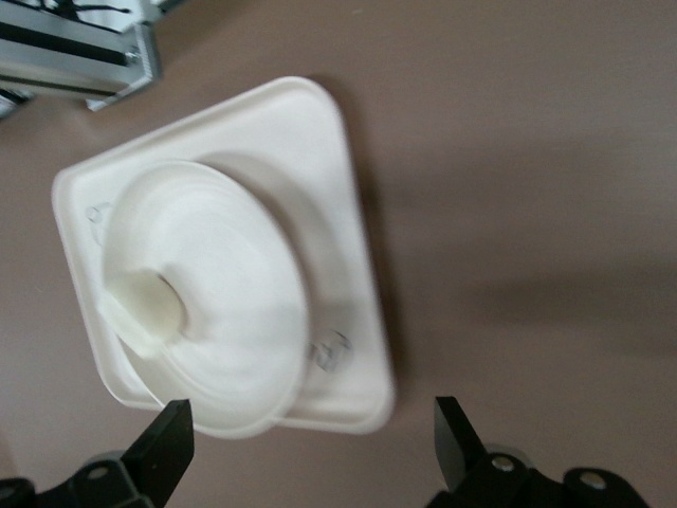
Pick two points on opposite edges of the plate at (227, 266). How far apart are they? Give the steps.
True span ≈ 21.3 cm
Edges: (165, 161), (252, 434)
Apparent span = √((252 − 165)² + (434 − 161)²) = 287 px
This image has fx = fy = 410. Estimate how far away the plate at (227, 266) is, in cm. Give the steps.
Depth = focal length × true span / apparent span = 410 × 21.3 / 287 = 30.4 cm
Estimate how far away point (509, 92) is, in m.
0.201
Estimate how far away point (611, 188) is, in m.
0.188
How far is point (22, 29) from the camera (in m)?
0.248
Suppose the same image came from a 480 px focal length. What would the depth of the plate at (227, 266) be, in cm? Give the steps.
Depth = focal length × true span / apparent span = 480 × 21.3 / 287 = 35.6 cm
